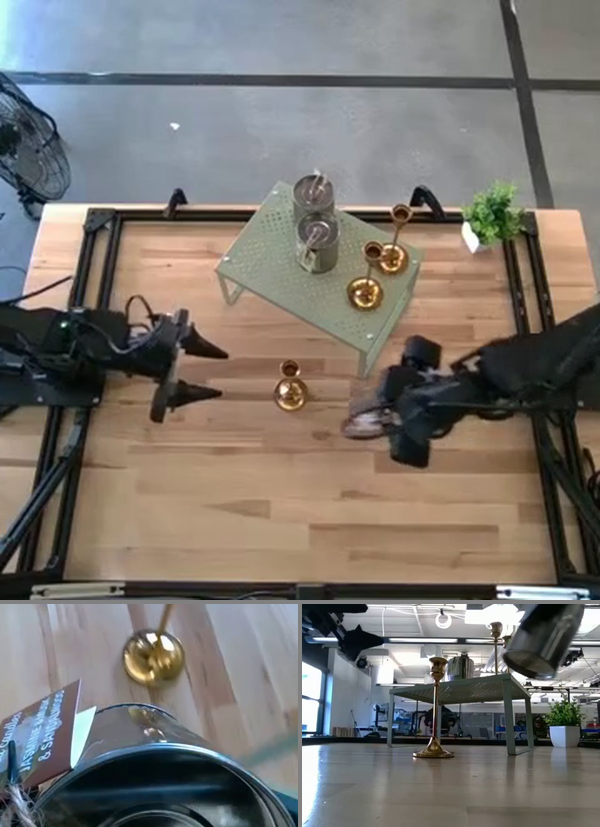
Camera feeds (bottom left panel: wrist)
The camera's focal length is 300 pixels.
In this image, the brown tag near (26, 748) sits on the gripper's left.
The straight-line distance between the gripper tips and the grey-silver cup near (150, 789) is 1.4 inches.
